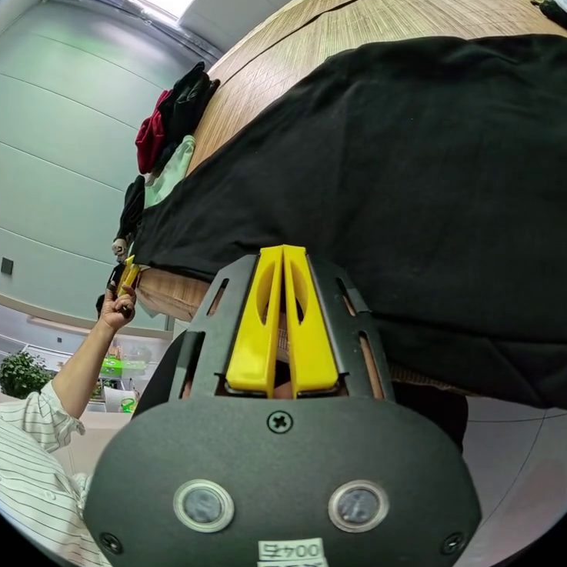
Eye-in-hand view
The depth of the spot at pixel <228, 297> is nine centimetres.
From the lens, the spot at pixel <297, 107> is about twenty centimetres away.
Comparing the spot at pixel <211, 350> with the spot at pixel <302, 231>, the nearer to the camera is the spot at pixel <211, 350>.
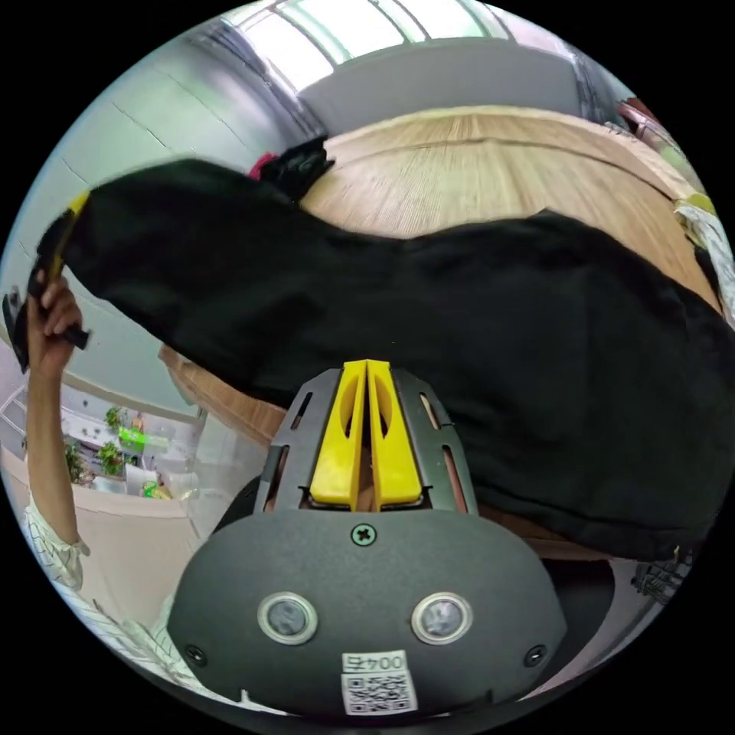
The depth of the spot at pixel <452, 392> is fifteen centimetres.
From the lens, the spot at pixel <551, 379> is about twelve centimetres away.
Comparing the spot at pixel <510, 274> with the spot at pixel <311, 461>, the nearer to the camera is the spot at pixel <311, 461>.
